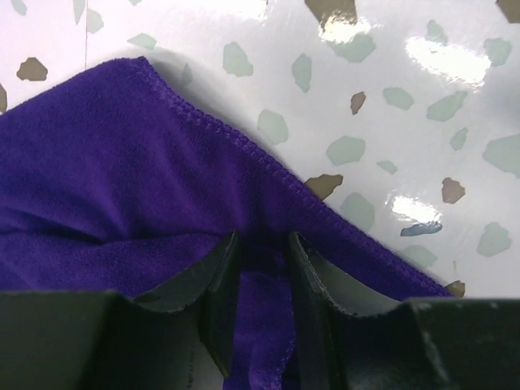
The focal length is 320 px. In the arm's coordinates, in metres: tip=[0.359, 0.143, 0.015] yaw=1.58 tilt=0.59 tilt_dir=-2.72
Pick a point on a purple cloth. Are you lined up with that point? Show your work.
Purple cloth: at (125, 182)
Spot straight below the gripper: (265, 235)
Gap right in the image: about -0.069 m
Gap up in the image: about 0.023 m
Image right, in the arm's axes = (cos(yaw), sin(yaw)) = (cos(1.58), sin(1.58)) = (-0.009, 1.000)
Image up, in the arm's axes = (-sin(yaw), cos(yaw)) = (-1.000, -0.009)
Move = gap right * image right + gap up * image up = -0.069 * (-0.009, 1.000) + 0.023 * (-1.000, -0.009) = (-0.022, -0.069) m
New position = tip + move = (0.359, 0.143) + (-0.022, -0.069) = (0.337, 0.074) m
Distance to move = sqrt((-0.022)^2 + (-0.069)^2) = 0.072 m
Lined up (within 0.02 m)? 0.072 >= 0.02, so no
